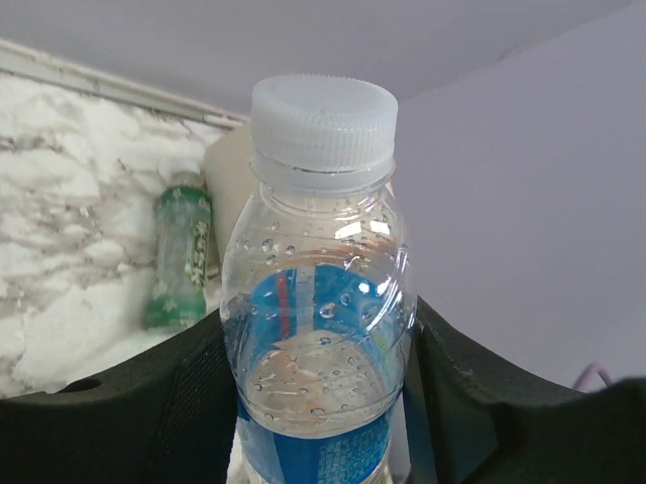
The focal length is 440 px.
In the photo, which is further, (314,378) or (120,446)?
(314,378)

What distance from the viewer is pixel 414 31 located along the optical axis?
2.034ft

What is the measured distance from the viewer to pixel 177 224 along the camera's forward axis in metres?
0.530

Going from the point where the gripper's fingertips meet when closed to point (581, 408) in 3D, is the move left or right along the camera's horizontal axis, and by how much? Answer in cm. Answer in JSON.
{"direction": "right", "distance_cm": 2.4}

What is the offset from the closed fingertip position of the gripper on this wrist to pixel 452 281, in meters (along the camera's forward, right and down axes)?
(0.675, 0.248, 0.056)

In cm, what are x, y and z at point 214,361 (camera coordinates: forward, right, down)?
(9.9, -2.4, 2.7)

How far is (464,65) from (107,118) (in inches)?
22.85

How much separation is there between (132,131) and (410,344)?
55.5 centimetres

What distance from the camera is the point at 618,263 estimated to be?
67.0 centimetres

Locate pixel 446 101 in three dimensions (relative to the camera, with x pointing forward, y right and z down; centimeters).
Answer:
(82.2, 23.6, -26.8)

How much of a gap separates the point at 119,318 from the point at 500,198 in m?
0.632

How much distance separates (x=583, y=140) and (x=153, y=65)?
658 millimetres

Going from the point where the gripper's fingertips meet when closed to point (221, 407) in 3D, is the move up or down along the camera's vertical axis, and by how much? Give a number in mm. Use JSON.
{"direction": "down", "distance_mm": 19}

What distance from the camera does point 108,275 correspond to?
0.498 m

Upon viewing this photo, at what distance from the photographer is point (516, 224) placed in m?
0.757

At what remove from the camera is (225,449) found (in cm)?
10.8

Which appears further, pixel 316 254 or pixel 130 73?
pixel 130 73

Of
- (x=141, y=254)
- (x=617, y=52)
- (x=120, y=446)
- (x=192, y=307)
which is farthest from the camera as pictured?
(x=617, y=52)

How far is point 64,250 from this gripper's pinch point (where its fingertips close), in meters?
0.417

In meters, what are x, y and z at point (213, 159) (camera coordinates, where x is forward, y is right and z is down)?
(0.562, -0.137, -0.104)

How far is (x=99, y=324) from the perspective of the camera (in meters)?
0.477

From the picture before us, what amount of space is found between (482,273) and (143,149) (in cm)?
59.5

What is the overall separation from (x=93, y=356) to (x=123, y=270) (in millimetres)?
101

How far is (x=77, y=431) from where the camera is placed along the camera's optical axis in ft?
0.159

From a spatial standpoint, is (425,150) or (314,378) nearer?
(314,378)

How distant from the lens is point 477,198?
31.23 inches

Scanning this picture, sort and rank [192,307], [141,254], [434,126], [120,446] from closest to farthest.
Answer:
[120,446] → [192,307] → [141,254] → [434,126]
